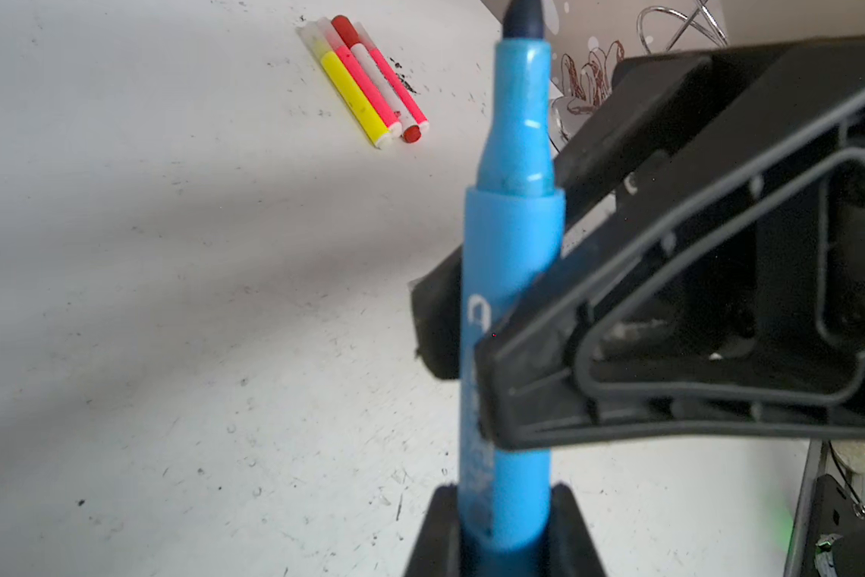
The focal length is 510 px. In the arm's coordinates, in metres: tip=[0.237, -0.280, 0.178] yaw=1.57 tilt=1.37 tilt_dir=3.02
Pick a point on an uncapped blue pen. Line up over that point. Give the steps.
Uncapped blue pen: pixel (511, 243)
Where the gripper would land: (495, 510)
Error right in the picture ≈ -0.024 m, ignoring height (the point only appears right of the landing spot because of the viewpoint)
Error up in the picture ≈ 0.013 m
Picture right, in the arm's axes = (cos(yaw), sin(yaw)) = (cos(1.57), sin(1.57)) = (0.001, 1.000)
Picture up, in the arm's axes = (-sin(yaw), cos(yaw)) = (-1.000, 0.001)
Move = error right × picture right + error up × picture up = -0.024 × (0.001, 1.000) + 0.013 × (-1.000, 0.001) = (-0.013, -0.024) m
Target = tip + move = (0.237, -0.280) + (-0.013, -0.024) = (0.224, -0.304) m
Length of the move = √((-0.013)² + (-0.024)²) = 0.027 m
Lined up already (within 0.02 m)? 0.027 ≥ 0.02, so no
